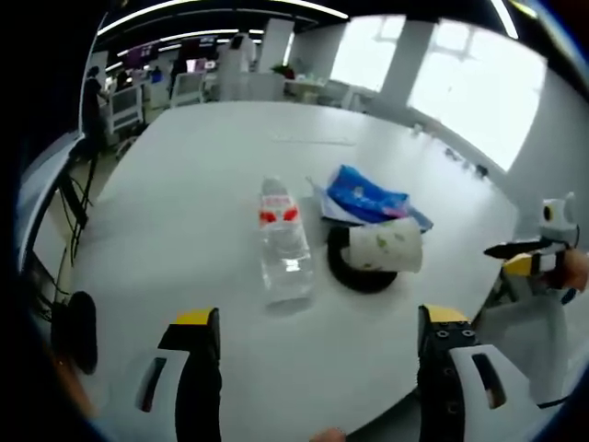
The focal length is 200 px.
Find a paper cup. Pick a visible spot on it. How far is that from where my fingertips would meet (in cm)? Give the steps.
Where the fingertips would meet: pixel (310, 302), depth ~ 12.4 cm
Paper cup: pixel (386, 246), depth ~ 20.3 cm
Forward = object depth - fingertip depth = 20.3 - 12.4 = 7.9 cm
Right of the fingertips ~ 8.2 cm
Down from the fingertips ~ -2.9 cm
Total distance = sqrt(forward**2 + right**2 + down**2) = sqrt(7.9**2 + 8.2**2 + (-2.9)**2) = 11.7 cm
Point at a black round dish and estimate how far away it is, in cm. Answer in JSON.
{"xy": [354, 274], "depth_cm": 23.5}
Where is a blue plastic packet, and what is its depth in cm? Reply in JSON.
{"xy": [366, 195], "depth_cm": 32.4}
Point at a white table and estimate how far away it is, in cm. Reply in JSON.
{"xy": [202, 175], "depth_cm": 32.0}
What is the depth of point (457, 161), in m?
1.089
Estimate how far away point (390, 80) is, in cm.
236.6
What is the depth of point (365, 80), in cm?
279.7
